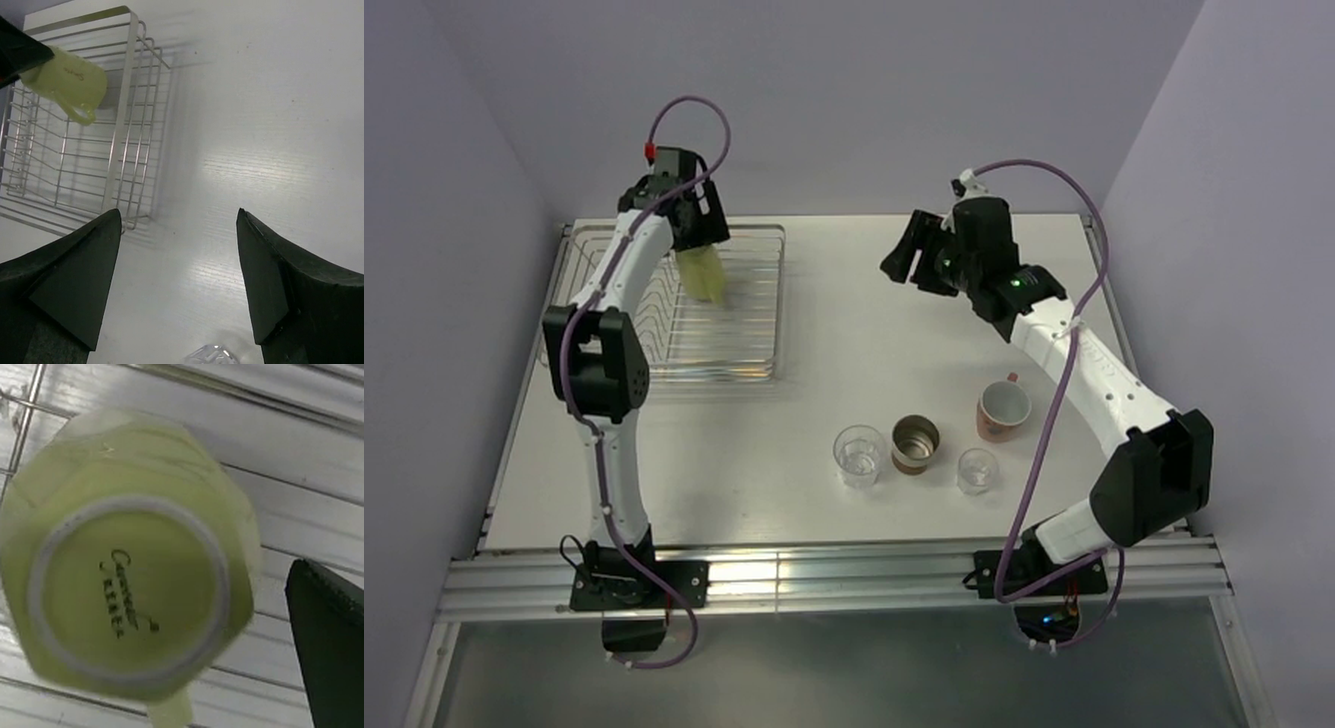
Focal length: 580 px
1. Need depth of the pale yellow mug at (125,587) from the camera. No need to be exact.
14 centimetres
2. What's the camera's distance to the surface at (189,540)? No need to be exact.
14 centimetres
3. What's the depth to the surface at (187,483)? No need to be exact.
14 centimetres
